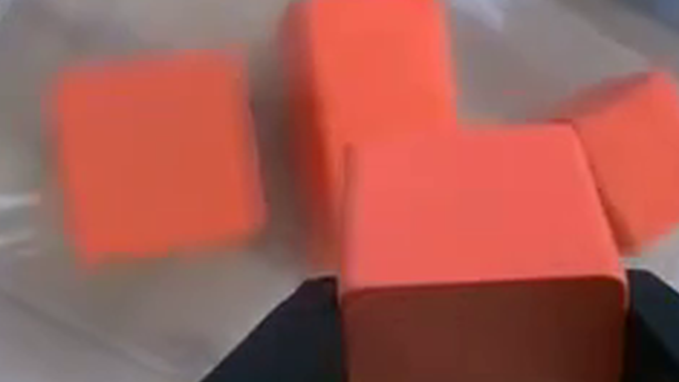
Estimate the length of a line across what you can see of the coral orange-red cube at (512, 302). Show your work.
True size ~ 2.9 cm
Edges: (339, 302), (628, 302)
Size in the image = 628 - 339 = 289 px
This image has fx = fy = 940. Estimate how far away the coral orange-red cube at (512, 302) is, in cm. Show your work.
Distance = focal length * true size / size in the image = 940 * 2.9 / 289 = 9.4 cm
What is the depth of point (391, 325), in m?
0.10
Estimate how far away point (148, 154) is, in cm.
14.5
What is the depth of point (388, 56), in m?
0.19
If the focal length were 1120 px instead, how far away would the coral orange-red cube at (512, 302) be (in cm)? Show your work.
Distance = focal length * true size / size in the image = 1120 * 2.9 / 289 = 11.2 cm
